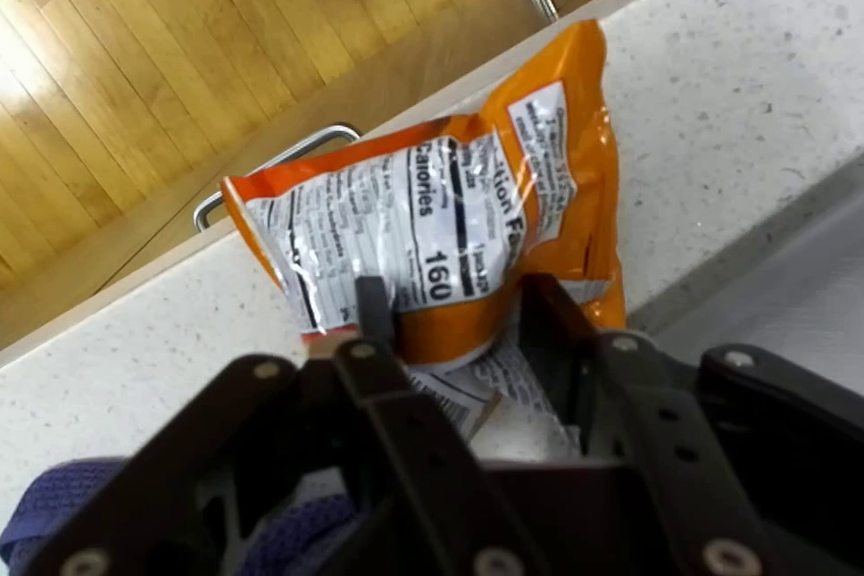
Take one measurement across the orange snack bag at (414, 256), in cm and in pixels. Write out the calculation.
True span ~ 8.6 cm
Edge pixels: (294, 309), (617, 167)
Span in the image = sqrt((617 - 294)**2 + (309 - 167)**2) = 353 px
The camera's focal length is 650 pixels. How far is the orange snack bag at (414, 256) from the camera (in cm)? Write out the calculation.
Distance from the camera = focal length * true span / span in the image = 650 * 8.6 / 353 = 15.8 cm
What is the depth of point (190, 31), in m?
1.058
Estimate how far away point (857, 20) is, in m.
0.163
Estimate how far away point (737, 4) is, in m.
0.166
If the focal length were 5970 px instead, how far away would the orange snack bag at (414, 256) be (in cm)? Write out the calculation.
Distance from the camera = focal length * true span / span in the image = 5970 * 8.6 / 353 = 145.4 cm
